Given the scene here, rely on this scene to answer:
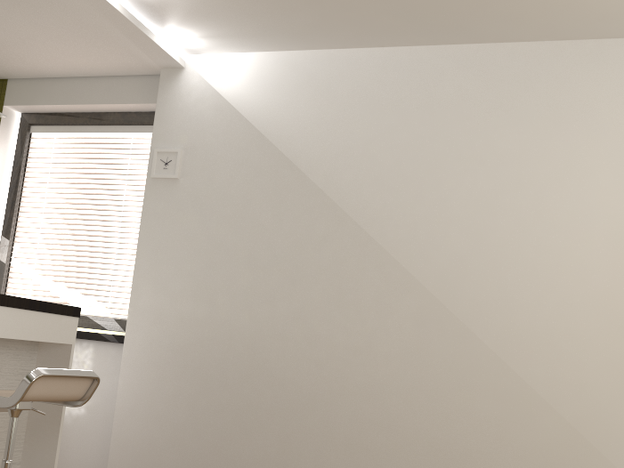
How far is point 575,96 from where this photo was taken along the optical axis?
161 inches

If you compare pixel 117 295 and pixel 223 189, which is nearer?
pixel 223 189

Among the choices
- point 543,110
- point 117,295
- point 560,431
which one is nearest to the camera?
point 560,431

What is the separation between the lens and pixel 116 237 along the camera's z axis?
5.05 meters

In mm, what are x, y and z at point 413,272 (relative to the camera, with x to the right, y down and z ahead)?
(526, 201, 4161)

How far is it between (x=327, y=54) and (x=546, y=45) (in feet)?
3.88

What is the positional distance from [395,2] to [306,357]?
1881mm

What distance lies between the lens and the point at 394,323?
4.14 metres

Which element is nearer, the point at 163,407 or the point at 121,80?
the point at 163,407

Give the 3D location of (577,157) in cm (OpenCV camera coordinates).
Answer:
(132, -39, 403)

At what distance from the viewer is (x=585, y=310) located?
389cm

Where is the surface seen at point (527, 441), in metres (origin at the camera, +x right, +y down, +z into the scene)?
(1.02, 0.99, 3.86)

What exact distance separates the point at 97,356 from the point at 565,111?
2.99m

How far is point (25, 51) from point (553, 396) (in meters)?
3.58

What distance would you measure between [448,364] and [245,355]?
1.09 meters

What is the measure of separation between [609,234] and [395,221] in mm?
1043

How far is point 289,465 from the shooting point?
13.7 ft

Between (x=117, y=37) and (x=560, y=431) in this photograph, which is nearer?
(x=560, y=431)

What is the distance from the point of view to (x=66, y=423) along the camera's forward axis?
185 inches

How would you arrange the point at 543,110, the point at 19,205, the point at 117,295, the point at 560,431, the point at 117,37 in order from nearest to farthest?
the point at 560,431, the point at 543,110, the point at 117,37, the point at 117,295, the point at 19,205

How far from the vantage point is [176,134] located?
4.72 meters

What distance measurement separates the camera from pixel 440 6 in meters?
3.89

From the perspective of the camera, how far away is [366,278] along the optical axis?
4.23 metres
